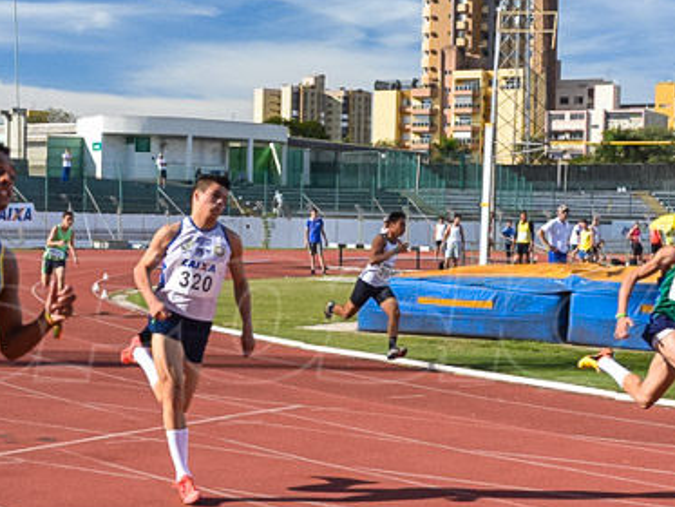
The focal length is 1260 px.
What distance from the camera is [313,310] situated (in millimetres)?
23669

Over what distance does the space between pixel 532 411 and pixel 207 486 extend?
4.91 metres

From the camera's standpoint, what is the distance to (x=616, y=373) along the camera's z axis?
9791 mm

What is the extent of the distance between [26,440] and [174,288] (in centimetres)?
239

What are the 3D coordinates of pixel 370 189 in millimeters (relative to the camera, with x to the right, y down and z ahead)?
(1669, -3456, 69402)

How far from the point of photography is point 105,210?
55.1 metres

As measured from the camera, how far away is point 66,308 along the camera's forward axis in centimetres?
515

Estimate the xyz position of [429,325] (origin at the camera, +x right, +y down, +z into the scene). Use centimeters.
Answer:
(138, 110, 1947)

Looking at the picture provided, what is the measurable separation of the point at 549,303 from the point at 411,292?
90.6 inches

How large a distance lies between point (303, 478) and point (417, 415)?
3.32m

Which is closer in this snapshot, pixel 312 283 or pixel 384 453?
pixel 384 453

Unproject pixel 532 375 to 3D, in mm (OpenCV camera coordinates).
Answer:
(2256, 1437, 15069)

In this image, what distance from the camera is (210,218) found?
27.8 ft

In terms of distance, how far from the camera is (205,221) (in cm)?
848

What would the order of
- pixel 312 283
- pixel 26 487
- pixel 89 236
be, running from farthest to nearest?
pixel 89 236 > pixel 312 283 > pixel 26 487

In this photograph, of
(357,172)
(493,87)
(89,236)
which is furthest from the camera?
(357,172)

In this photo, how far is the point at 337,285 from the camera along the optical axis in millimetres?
30687

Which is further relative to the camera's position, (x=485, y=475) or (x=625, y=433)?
(x=625, y=433)

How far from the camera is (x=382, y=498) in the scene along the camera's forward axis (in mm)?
8165

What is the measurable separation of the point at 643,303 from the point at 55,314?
13086 millimetres

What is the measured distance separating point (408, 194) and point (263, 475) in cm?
6119

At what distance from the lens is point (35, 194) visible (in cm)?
5206

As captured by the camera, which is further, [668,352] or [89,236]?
[89,236]
